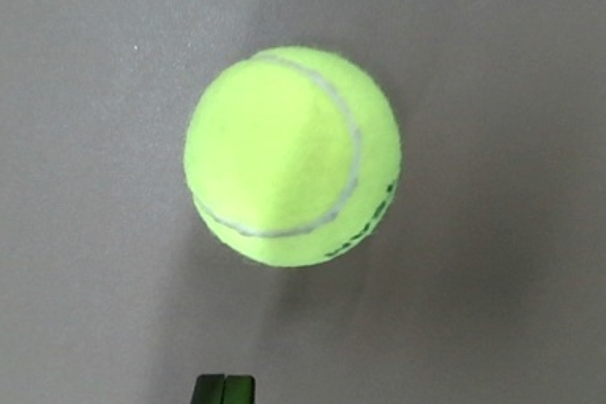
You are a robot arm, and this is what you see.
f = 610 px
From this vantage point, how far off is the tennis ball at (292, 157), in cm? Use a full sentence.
Looking through the camera, the tennis ball at (292, 157) is about 16.9 cm away.
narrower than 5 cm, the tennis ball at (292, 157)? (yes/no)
no
